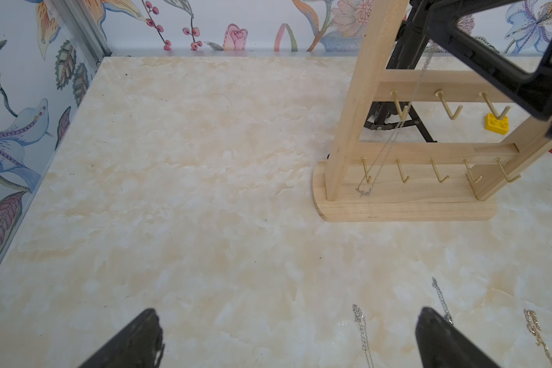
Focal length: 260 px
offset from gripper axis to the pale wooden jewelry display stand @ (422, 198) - Right 7 inches; down 4 inches
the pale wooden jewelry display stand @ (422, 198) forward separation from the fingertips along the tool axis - 10 inches
